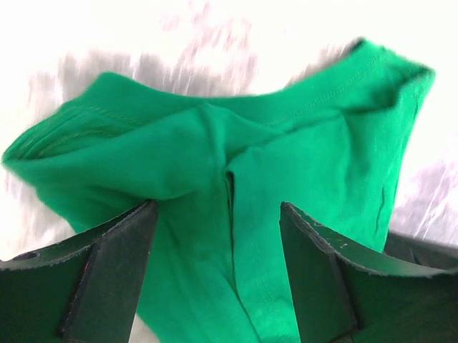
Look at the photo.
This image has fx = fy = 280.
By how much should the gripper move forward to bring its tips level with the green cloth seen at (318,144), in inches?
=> Approximately 2.3 in
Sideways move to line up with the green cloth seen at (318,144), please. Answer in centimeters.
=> Right 6.8 cm
